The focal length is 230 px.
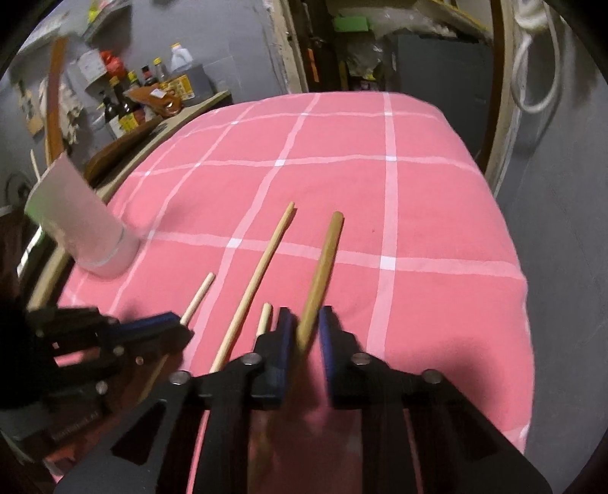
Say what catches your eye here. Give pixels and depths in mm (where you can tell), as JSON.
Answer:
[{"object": "brown chopstick", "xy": [322, 265], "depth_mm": 138}, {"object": "thin stick", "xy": [35, 168]}]

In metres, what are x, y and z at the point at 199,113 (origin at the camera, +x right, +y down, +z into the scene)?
(-0.300, -0.411, 0.549)

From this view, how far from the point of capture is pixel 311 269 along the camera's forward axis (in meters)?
0.14

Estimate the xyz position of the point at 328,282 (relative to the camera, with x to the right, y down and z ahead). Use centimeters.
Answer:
(1.6, 1.7, 13.5)

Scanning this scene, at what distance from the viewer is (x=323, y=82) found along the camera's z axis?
1.02 metres

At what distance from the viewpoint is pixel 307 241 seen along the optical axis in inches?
6.14

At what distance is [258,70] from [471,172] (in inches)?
28.36

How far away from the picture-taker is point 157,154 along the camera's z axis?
0.32m

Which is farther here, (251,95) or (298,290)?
(251,95)

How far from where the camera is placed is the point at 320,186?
186mm

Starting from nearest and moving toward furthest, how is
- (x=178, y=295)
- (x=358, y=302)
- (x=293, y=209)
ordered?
(x=358, y=302) → (x=178, y=295) → (x=293, y=209)

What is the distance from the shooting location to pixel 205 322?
0.14m

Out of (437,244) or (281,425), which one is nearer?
(281,425)

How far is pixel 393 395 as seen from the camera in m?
0.06

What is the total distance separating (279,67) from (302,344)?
2.531 feet

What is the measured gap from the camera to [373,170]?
18.3cm

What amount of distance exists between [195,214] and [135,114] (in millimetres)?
762

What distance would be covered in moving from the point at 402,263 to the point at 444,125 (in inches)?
8.54
